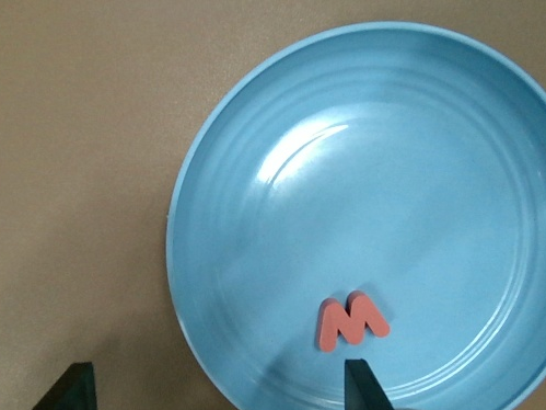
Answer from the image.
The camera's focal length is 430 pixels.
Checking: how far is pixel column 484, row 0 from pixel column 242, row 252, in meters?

0.173 m

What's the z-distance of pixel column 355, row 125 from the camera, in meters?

0.208 m

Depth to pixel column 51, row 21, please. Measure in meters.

0.193 m

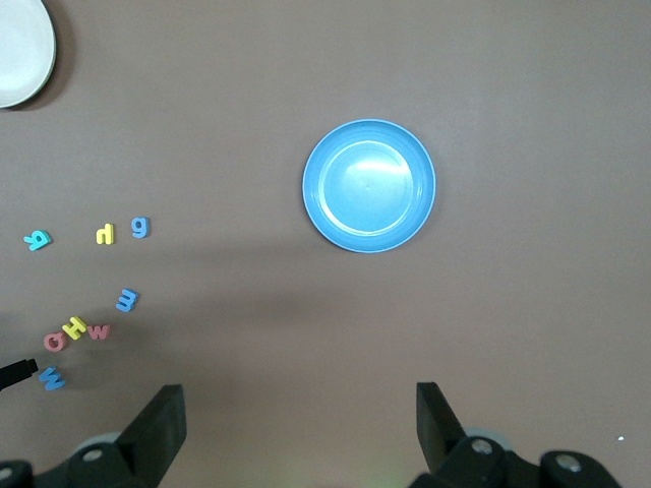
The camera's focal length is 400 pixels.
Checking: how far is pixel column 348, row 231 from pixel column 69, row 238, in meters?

0.454 m

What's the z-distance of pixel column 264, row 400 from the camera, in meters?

0.667 m

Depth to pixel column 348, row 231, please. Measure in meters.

0.613 m

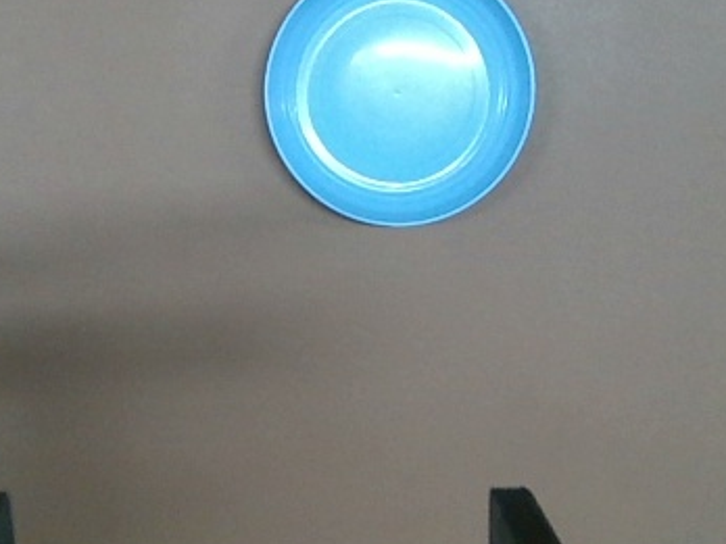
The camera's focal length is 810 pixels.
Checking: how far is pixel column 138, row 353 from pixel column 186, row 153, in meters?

0.167 m

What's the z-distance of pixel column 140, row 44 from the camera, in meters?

0.593 m

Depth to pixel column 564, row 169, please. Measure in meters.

0.625 m

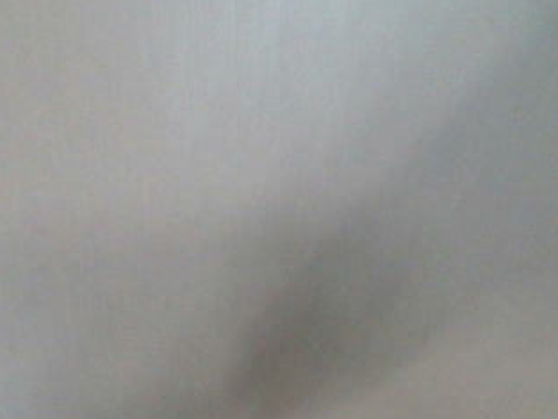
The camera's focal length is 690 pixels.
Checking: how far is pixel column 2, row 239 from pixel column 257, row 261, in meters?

0.078 m

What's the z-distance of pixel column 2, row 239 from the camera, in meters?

0.202 m

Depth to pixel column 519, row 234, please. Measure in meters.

0.214 m

